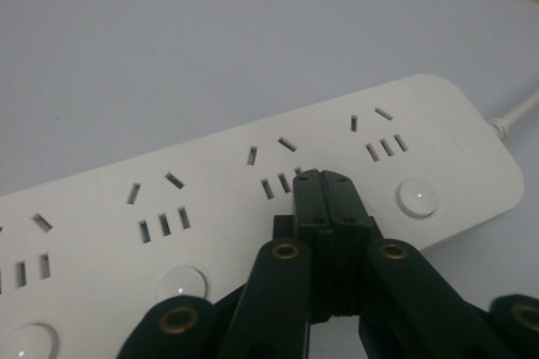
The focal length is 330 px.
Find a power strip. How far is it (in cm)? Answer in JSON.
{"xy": [144, 230], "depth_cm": 10.6}
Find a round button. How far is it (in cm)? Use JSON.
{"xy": [418, 194], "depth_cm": 11.4}
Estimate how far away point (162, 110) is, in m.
0.161
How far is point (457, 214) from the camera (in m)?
0.113
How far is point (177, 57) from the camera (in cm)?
17.7
